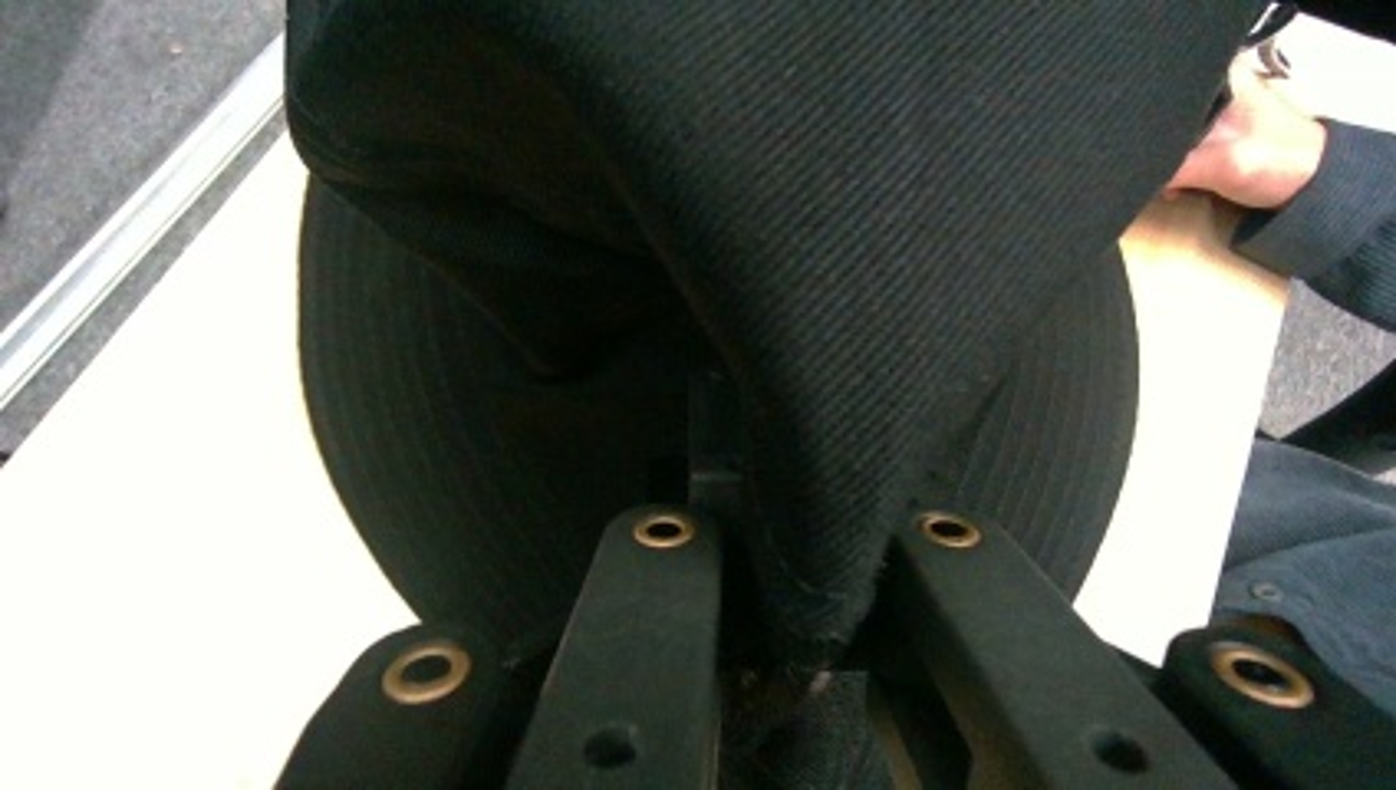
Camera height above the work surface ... 37.9cm.
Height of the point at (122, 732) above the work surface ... 0.0cm.
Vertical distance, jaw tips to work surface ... 26.9cm.
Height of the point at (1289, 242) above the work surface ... 3.2cm.
